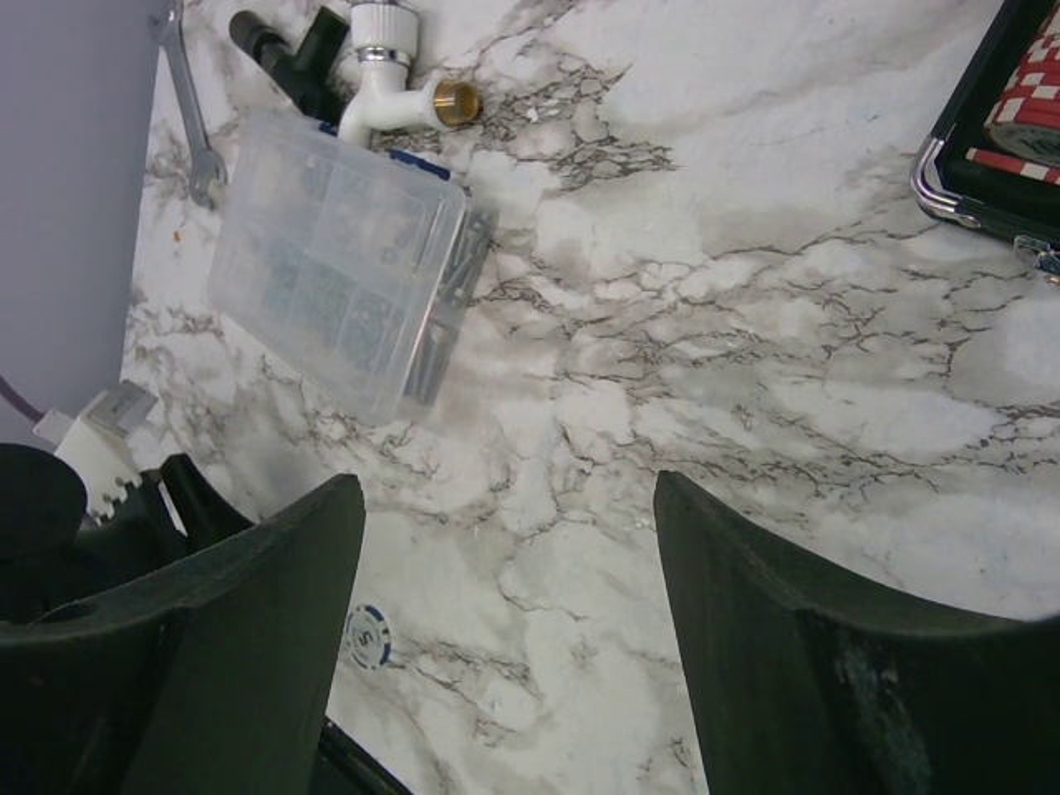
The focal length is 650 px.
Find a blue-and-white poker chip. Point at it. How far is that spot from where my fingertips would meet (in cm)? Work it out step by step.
Where the fingertips would meet: at (507, 487), depth ≈ 14.9 cm
Blue-and-white poker chip: at (366, 633), depth ≈ 41.3 cm
Forward = object depth − fingertip depth = 41.3 − 14.9 = 26.4 cm
Right of the fingertips ≈ -10.1 cm
Down from the fingertips ≈ 12.9 cm
Total distance = √(forward² + right² + down²) = √(26.4² + (-10.1)² + 12.9²) = 31.1 cm
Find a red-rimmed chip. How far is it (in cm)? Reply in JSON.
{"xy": [999, 161], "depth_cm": 18.5}
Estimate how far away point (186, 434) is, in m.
0.56
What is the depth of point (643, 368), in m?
0.30
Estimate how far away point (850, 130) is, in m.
0.25
